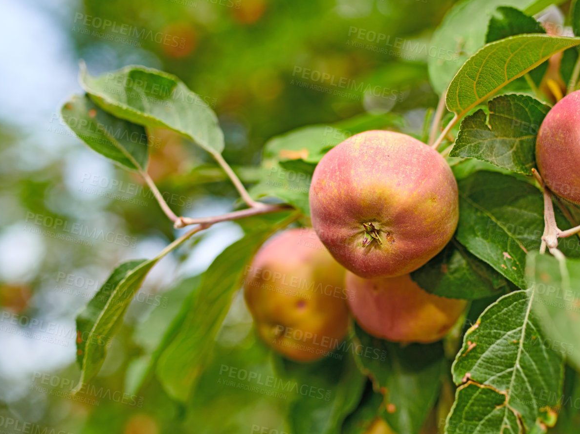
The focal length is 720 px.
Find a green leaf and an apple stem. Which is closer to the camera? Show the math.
Green leaf: at (210, 310), depth ≈ 31.4 cm
Apple stem: at (231, 215), depth ≈ 27.0 cm
Comparison: 27.0 < 31.4
Closer to the camera: apple stem
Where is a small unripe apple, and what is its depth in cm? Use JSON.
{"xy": [383, 203], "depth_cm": 22.2}
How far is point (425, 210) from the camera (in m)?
0.223
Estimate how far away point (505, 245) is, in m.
0.231
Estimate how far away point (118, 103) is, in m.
0.278
